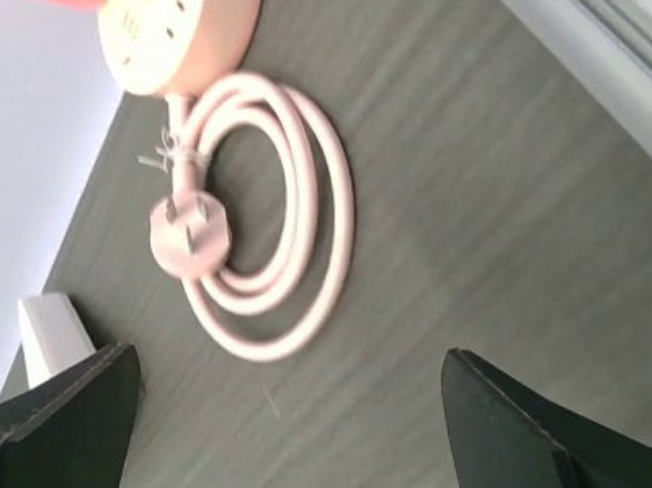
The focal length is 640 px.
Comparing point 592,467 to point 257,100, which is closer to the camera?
point 592,467

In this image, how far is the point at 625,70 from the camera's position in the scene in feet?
0.552

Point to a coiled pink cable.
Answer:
[265,237]

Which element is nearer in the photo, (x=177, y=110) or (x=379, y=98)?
(x=379, y=98)

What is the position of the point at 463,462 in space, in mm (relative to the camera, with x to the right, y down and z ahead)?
(28, 44, 129)

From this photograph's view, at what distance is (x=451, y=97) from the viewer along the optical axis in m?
0.206

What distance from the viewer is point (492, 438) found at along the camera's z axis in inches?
4.30

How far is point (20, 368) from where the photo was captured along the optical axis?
528 millimetres

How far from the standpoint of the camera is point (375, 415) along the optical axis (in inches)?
9.20

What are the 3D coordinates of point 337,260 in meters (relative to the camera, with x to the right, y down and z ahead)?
(0.004, 0.006, 0.238)

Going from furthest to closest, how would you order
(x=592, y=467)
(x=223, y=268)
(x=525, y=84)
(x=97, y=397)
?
(x=223, y=268), (x=525, y=84), (x=97, y=397), (x=592, y=467)

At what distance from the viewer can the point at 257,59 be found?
0.277 meters

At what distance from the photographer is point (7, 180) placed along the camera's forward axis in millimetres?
400

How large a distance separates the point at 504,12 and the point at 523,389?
125 mm

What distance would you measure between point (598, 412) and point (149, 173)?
258 mm

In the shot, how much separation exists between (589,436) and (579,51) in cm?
12.2

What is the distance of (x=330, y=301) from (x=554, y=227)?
0.090m

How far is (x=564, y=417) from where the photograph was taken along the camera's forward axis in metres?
0.098
